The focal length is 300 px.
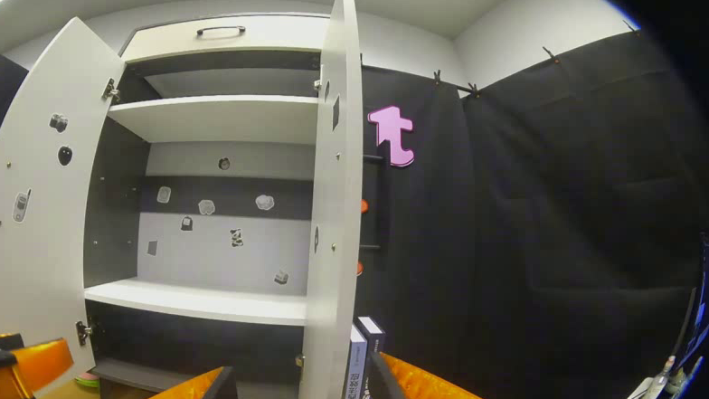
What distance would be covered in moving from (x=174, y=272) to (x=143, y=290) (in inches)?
7.57

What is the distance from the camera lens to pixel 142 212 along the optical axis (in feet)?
2.096

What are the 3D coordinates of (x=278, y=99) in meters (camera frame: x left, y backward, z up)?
(0.138, -0.523, 0.228)

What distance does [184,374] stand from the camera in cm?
42.7

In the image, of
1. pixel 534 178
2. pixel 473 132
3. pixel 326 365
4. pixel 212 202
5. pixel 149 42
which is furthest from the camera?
pixel 473 132

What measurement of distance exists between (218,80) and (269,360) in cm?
83.1

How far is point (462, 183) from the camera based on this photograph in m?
1.083

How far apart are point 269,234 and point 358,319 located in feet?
1.126

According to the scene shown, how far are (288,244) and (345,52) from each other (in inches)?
22.95

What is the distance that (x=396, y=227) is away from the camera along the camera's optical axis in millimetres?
971

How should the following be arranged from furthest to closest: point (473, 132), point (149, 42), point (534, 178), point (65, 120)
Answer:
point (473, 132) > point (534, 178) > point (149, 42) > point (65, 120)

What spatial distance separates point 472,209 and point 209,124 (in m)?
0.953

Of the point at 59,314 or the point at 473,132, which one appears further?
the point at 473,132

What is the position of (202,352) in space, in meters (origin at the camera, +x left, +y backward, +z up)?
(0.371, -0.551, -0.431)

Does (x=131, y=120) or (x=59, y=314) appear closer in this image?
(x=59, y=314)

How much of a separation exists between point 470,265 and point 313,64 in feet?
2.996

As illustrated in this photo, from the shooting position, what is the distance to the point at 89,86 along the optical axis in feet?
1.079

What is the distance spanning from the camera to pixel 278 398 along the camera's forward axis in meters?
0.414

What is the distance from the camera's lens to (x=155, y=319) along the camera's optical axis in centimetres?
59.3

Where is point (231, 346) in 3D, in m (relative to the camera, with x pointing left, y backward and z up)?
(0.321, -0.627, -0.445)

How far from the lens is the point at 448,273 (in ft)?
3.224

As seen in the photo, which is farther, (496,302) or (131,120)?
(496,302)

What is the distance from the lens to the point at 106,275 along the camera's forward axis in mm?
442
